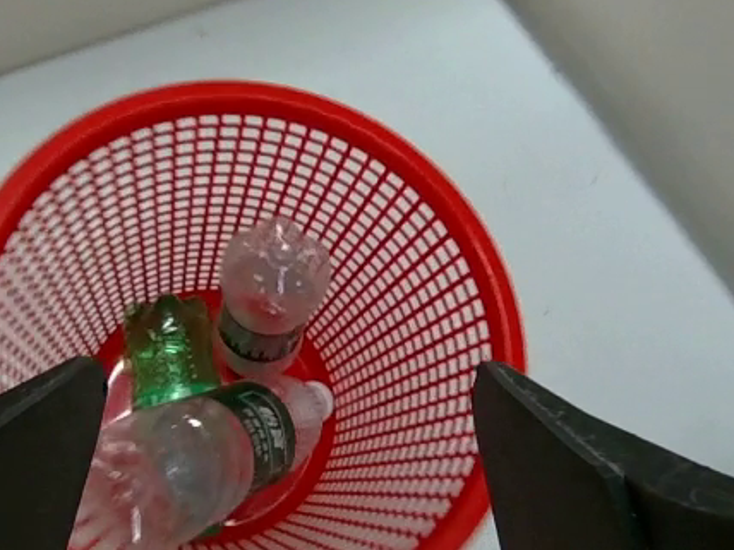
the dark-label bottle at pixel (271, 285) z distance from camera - 36.5 centimetres
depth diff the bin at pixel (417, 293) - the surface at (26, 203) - 13.9 centimetres
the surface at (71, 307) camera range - 39.3 centimetres
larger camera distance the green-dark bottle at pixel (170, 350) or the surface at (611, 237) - the surface at (611, 237)
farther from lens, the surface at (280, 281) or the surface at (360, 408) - the surface at (360, 408)
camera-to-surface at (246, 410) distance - 37.6 centimetres
